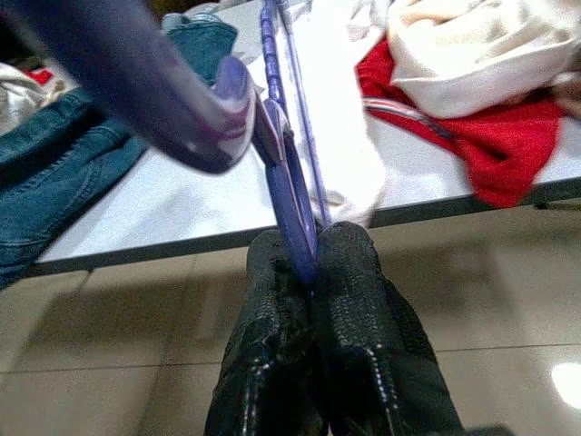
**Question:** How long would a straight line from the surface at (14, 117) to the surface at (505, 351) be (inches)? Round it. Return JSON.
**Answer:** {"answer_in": 39}

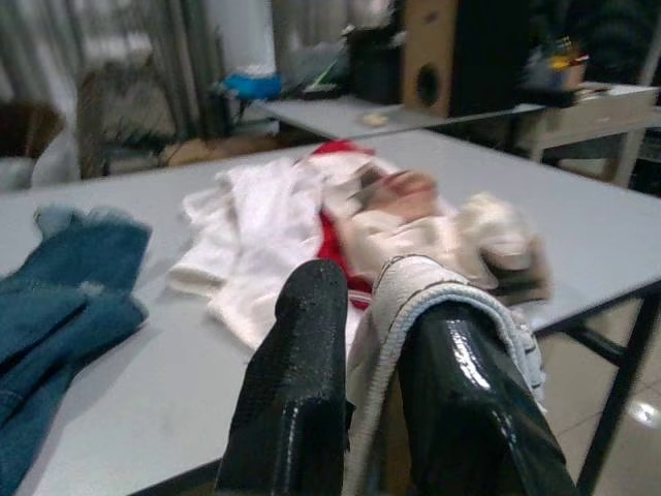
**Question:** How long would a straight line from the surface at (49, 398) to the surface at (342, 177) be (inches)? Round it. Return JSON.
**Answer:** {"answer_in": 15}

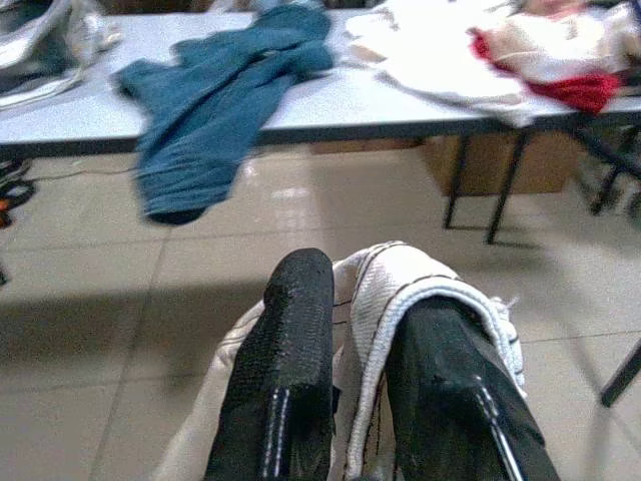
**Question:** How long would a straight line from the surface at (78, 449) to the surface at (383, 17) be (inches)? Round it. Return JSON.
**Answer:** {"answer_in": 40}

